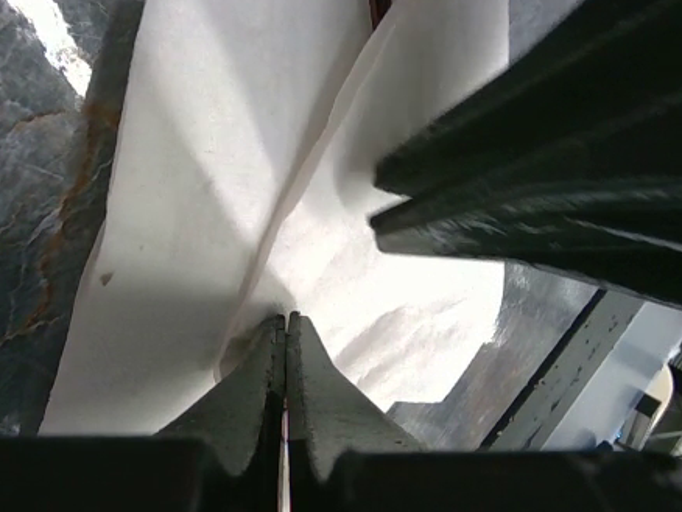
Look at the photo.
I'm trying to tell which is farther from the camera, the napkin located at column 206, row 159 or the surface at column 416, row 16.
surface at column 416, row 16
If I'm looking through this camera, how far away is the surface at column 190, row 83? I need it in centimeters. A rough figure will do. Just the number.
10
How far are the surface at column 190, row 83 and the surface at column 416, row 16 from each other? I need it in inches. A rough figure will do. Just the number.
2
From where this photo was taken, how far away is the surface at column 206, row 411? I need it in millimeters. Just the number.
89
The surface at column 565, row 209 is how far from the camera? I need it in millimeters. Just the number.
100
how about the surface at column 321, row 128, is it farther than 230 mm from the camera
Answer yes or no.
No.
